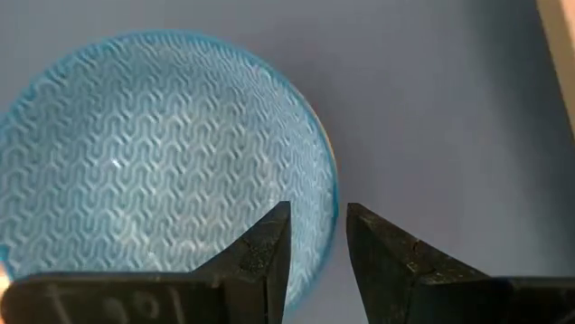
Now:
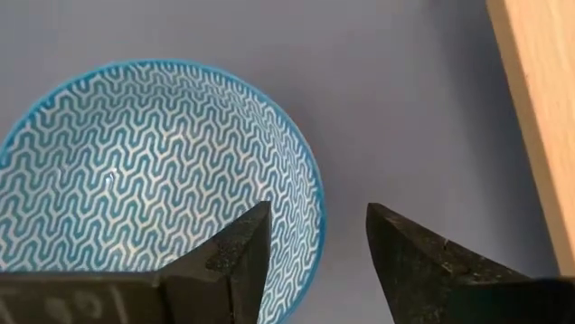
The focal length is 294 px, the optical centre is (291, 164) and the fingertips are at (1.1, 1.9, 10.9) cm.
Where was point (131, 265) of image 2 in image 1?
[147, 254]
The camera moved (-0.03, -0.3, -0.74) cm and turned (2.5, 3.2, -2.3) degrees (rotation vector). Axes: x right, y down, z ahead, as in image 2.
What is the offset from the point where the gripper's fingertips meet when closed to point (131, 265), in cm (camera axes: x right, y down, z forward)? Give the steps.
In image 1: (147, 254)
Lens distortion: small
Without the rotation = (147, 254) rotated by (-2.5, -3.2, 2.3) degrees = (120, 265)
Parallax in x = 120 − 131 = -11 px
Pixels from centre = 120 − 291 = -171 px
Depth = (focal length × move right − pixels from centre × move ahead) ÷ parallax = (294 × (-0.03) − (-171) × (-0.74)) ÷ (-11) = (-8.82 − 126.54) ÷ (-11) = -135.36 ÷ (-11) = 12.3 cm
Right of the camera = (x − centre x) × depth ÷ focal length = (131 − 291) × 12.3 ÷ 294 = -6.7 cm
Down from the camera = (y − centre y) × depth ÷ focal length = (265 − 164) × 12.3 ÷ 294 = 4.2 cm
Offset = (right, down, depth) − fingertips = (-6.7, 4.2, 12.3) − (1.1, 1.9, 10.9) = (-7.8, 2.3, 1.4) cm
Would the fingertips close on that exact spot? no
